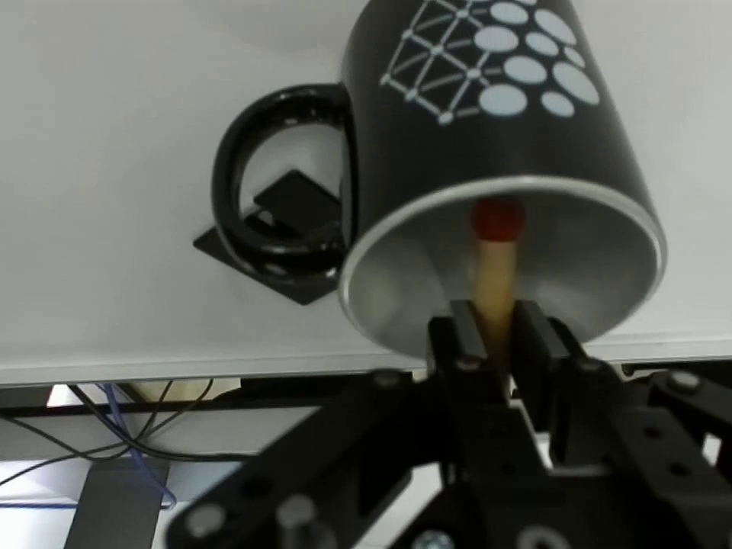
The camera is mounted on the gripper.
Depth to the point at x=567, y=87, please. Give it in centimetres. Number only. 12.5
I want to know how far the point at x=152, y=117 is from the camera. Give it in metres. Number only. 0.221
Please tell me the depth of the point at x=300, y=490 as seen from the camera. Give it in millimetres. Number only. 90
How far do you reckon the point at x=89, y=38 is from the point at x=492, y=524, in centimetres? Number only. 19.9
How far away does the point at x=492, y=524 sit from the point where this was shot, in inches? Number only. 2.9
